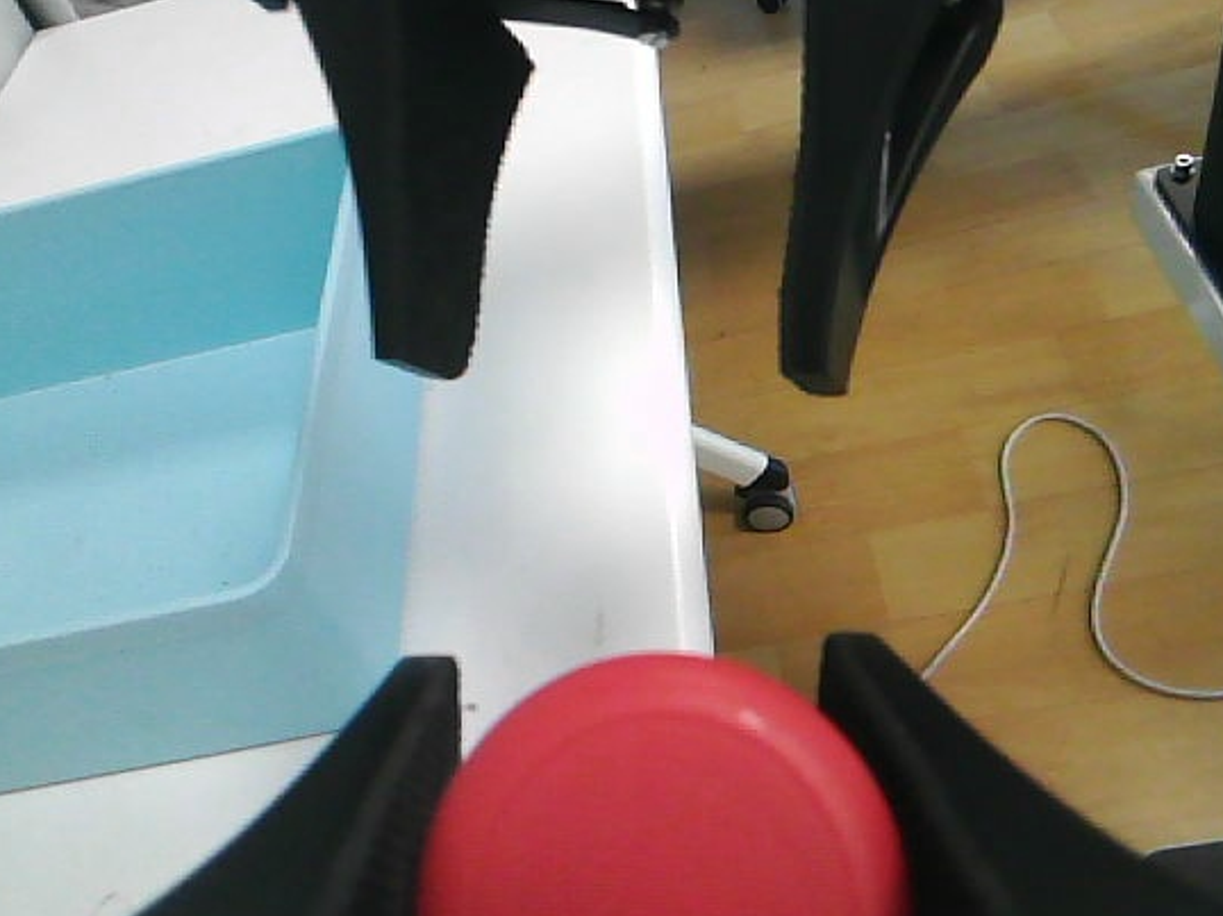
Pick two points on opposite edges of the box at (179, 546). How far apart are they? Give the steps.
Actual size: about 24.6 cm
Opposite edges: (179, 169), (179, 758)
Size in pixels = 758 - 169 = 589 px
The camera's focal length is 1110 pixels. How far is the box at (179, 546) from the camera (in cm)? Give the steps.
Distance = focal length * actual size / size in pixels = 1110 * 24.6 / 589 = 46.4 cm
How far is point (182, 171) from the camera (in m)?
0.482
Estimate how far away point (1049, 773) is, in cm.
106.7
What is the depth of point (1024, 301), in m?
1.460
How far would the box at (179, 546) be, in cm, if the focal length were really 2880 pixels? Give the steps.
Distance = focal length * actual size / size in pixels = 2880 * 24.6 / 589 = 120.3 cm
